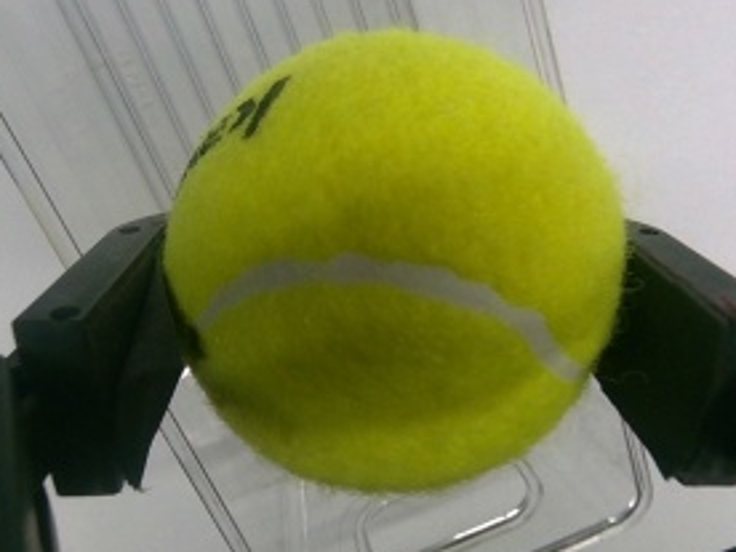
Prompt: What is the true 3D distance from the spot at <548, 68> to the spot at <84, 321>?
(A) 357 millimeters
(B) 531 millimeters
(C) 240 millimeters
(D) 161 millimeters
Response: D

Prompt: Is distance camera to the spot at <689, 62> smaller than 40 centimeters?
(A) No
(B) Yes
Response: B

